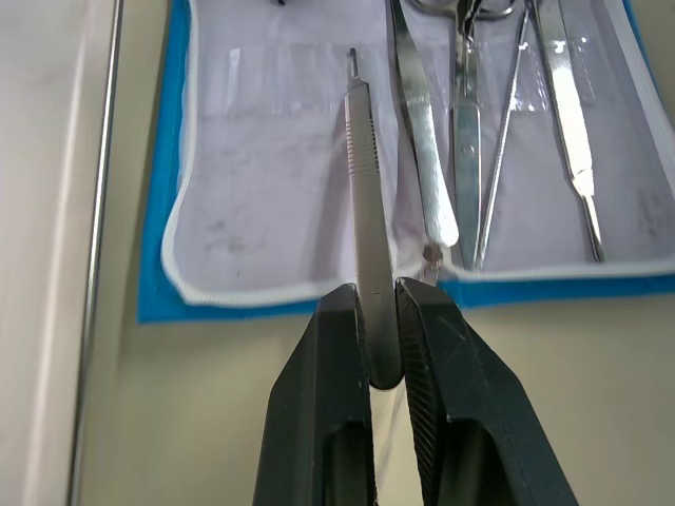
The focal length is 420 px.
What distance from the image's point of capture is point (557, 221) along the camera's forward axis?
0.136 m

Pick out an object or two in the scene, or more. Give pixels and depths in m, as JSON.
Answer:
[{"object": "thin silver handle", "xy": [364, 189], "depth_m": 0.118}]

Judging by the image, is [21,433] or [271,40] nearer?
[21,433]

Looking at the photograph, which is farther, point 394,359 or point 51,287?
point 51,287

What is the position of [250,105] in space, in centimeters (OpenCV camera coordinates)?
(-3.1, -5.1, 14.7)

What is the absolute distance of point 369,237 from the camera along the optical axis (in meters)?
0.108

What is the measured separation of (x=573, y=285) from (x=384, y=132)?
0.261ft

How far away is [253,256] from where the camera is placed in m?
0.126

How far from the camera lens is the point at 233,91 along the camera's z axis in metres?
0.149

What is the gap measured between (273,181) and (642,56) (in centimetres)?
14.9

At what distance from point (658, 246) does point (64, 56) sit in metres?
0.229

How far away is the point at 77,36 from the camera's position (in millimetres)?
168

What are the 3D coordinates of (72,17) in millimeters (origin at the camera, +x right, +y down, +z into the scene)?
(-111, -97, 171)

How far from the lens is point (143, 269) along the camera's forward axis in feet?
0.426

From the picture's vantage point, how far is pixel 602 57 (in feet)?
0.505

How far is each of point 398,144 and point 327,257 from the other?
4.9cm

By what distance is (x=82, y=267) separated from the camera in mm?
134

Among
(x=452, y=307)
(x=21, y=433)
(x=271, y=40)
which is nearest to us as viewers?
(x=452, y=307)
